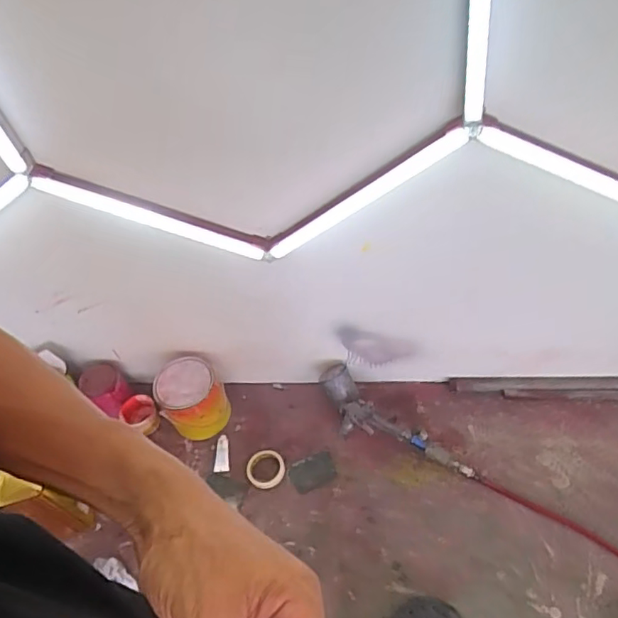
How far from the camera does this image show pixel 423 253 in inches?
44.02

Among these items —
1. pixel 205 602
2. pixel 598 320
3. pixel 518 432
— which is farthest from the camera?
pixel 518 432

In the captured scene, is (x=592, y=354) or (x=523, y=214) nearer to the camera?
(x=523, y=214)

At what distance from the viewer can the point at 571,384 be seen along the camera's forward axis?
1432 mm

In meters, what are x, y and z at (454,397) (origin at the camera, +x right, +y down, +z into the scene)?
(0.384, 0.234, 1.461)

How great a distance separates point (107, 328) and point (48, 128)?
0.522 meters

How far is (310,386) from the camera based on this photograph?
5.101 feet

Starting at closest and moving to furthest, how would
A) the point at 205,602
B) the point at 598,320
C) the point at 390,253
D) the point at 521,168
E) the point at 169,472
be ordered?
the point at 205,602 → the point at 169,472 → the point at 521,168 → the point at 390,253 → the point at 598,320

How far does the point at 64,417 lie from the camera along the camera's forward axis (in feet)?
1.033

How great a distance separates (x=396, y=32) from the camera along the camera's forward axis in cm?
59.3

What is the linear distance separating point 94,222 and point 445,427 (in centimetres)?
95.8

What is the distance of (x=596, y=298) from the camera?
1177mm

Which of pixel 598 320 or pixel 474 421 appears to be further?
pixel 474 421

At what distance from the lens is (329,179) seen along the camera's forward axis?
107.0cm

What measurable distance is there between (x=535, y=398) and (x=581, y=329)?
0.803 ft

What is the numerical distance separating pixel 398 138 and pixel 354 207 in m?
0.156

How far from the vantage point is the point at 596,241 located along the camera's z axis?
1049mm

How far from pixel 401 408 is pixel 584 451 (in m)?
0.459

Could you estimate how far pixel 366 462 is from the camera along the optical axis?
1409 mm

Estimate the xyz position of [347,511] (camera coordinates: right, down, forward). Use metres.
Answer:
(0.090, 0.478, 1.304)

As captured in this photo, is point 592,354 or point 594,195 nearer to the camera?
point 594,195

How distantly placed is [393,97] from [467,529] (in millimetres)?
967

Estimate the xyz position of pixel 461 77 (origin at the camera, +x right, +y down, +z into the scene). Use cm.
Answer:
(21.2, -32.2, 77.9)
